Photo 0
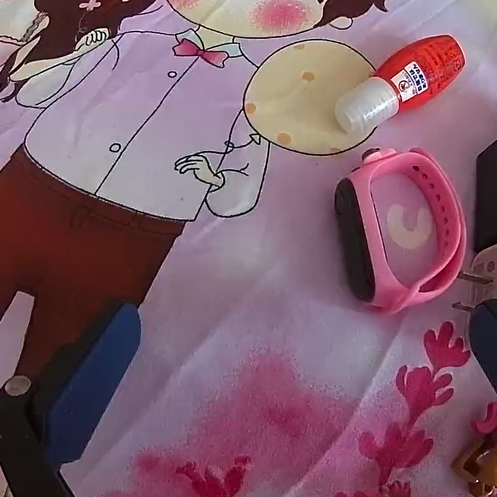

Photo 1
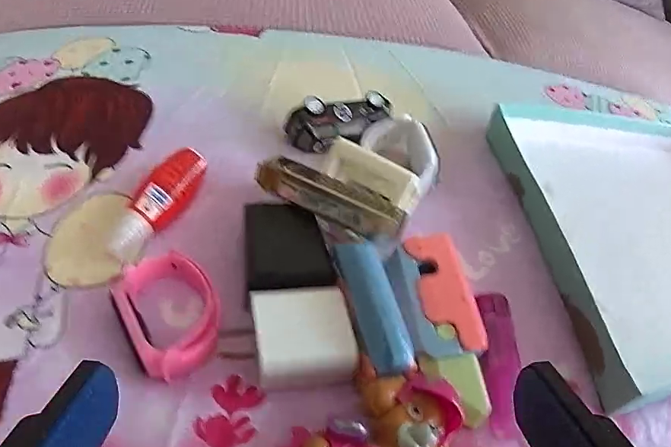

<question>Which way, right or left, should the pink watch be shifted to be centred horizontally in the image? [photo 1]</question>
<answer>Right</answer>
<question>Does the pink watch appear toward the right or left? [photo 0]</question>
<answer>Right</answer>
